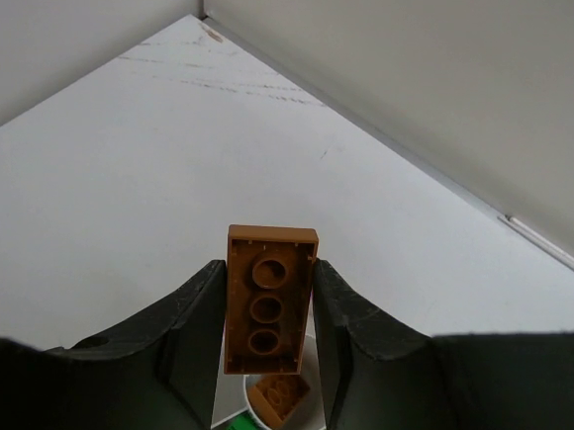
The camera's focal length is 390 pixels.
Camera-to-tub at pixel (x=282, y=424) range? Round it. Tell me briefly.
About 24cm from the camera.

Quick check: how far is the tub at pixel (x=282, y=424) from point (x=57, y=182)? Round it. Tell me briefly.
Straight line: 34cm.

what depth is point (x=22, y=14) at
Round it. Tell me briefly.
Estimated at 39cm.

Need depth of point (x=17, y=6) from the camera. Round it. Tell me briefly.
About 38cm from the camera.

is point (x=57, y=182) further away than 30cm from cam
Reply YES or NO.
YES

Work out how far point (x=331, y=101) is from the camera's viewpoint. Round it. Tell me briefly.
Close to 51cm.

